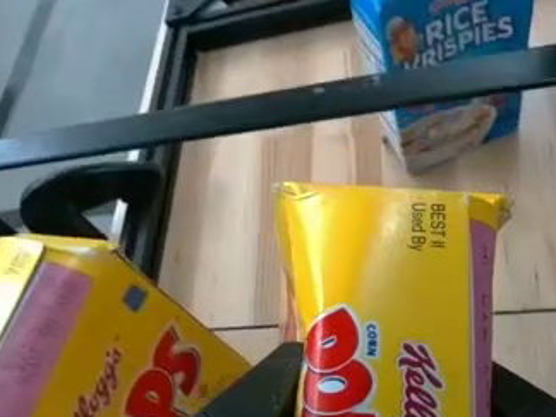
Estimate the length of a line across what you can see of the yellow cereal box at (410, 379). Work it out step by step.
Actual size: about 2.7 cm
Edges: (302, 379), (489, 379)
Apparent size = 489 - 302 = 187 px
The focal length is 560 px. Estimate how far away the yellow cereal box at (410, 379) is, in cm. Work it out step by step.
Distance from the camera = focal length * actual size / apparent size = 560 * 2.7 / 187 = 8.1 cm
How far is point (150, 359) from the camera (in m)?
0.153
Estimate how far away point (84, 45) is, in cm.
204.1
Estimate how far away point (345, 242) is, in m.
0.086
